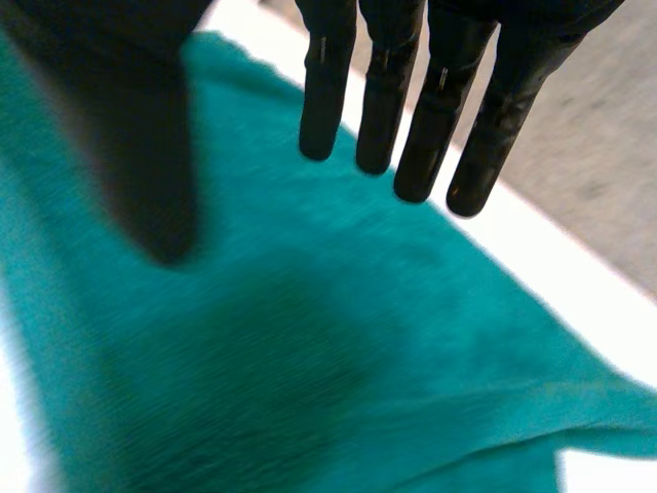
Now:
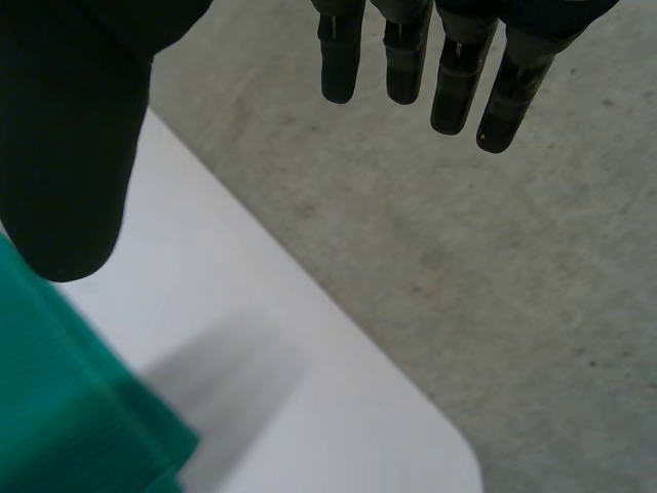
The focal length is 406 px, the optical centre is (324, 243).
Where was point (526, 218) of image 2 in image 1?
out of view
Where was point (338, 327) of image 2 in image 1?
[645, 309]
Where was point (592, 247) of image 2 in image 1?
out of view
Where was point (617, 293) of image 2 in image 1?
out of view
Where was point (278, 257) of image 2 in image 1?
[563, 240]
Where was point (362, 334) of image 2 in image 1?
out of view
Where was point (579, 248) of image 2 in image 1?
out of view
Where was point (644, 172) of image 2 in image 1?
out of view
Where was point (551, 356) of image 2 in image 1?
out of view
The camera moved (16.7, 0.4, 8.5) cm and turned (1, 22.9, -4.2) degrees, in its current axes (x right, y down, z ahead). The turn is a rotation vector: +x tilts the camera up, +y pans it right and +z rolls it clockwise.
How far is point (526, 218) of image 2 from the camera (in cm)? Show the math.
In image 1: out of view, so can't triangulate
Depth ≈ 54.0 cm
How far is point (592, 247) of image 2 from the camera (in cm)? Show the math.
In image 1: out of view, so can't triangulate
Depth ≈ 52.1 cm
